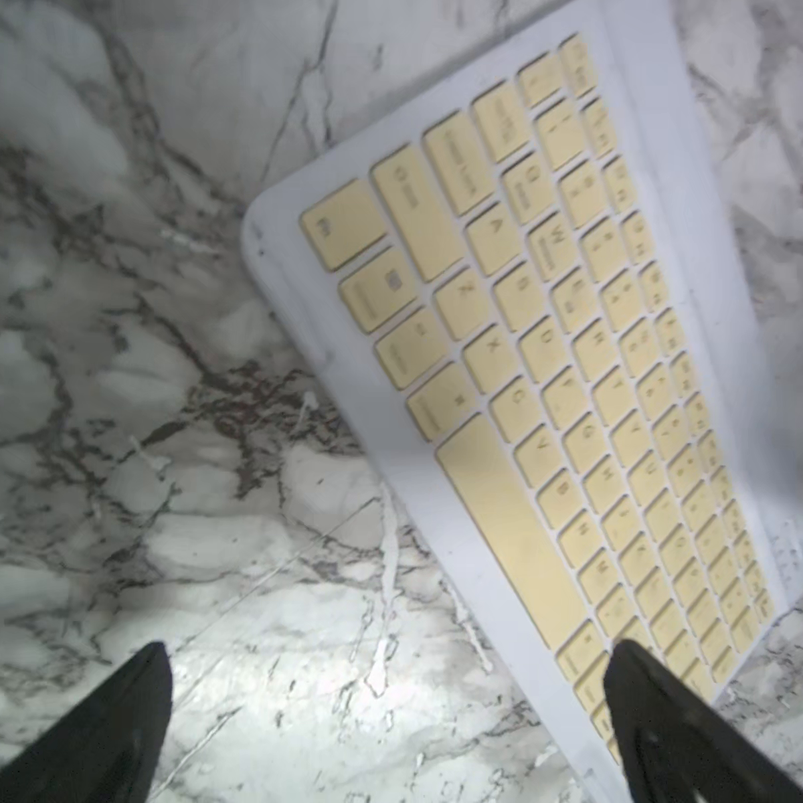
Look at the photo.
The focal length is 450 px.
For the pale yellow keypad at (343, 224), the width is 2cm.
